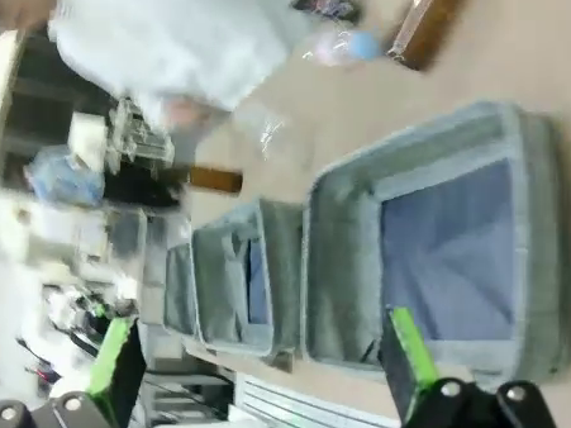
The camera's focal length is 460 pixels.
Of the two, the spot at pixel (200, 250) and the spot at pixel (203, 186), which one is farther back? the spot at pixel (203, 186)
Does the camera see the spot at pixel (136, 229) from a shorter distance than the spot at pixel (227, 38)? no
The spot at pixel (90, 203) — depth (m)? roughly 4.331m
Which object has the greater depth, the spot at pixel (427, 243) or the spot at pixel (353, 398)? the spot at pixel (353, 398)
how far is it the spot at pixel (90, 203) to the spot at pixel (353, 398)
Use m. roughly 4.323m
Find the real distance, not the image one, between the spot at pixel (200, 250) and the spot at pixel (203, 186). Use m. roughly 0.186m
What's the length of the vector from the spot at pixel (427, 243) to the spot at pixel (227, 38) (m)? roughly 0.670m
